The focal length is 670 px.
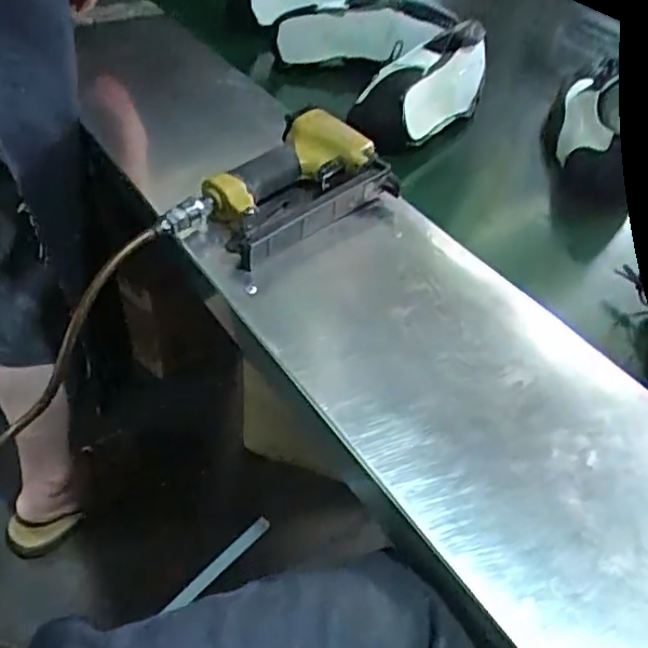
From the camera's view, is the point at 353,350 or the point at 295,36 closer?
the point at 353,350

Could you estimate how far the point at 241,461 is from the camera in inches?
47.96

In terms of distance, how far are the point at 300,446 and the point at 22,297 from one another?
0.554 meters

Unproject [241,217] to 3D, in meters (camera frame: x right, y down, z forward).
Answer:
(-0.073, -0.094, 0.588)

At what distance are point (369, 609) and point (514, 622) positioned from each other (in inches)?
3.25

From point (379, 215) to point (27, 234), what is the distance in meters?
0.432

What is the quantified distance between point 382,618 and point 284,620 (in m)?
0.057

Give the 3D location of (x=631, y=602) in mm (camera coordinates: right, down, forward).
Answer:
(177, 160, 383)

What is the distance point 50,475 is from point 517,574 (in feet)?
2.897

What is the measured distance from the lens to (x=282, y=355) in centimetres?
52.1

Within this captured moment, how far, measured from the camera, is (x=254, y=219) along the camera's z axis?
58.5 centimetres

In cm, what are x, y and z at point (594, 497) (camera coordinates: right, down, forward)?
(17.5, 11.2, 43.1)

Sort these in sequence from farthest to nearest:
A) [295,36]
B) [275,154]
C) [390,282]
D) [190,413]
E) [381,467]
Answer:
1. [190,413]
2. [295,36]
3. [275,154]
4. [390,282]
5. [381,467]

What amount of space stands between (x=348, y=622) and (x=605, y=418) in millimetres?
241

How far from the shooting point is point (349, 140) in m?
0.656

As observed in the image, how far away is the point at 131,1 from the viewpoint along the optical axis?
925 millimetres

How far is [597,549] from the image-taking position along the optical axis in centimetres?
40.4

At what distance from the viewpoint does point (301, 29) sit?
904 millimetres

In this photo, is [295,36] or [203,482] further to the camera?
[203,482]

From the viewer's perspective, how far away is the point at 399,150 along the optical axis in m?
0.787

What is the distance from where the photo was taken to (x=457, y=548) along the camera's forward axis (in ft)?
1.335

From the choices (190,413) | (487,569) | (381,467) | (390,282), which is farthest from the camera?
(190,413)
